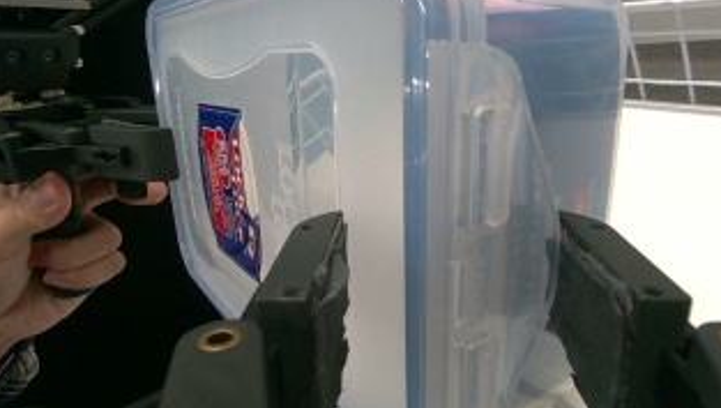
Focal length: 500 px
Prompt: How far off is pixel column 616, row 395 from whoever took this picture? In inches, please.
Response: That's 3 inches.

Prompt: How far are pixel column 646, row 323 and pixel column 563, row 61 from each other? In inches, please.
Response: They're about 2 inches apart.

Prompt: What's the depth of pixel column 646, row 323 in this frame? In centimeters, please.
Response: Approximately 7 centimeters.

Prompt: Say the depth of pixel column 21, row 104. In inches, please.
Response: Close to 10 inches.

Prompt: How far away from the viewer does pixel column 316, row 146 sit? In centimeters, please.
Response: It's roughly 13 centimeters from the lens.

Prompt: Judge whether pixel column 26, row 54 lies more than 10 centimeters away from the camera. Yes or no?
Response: Yes.

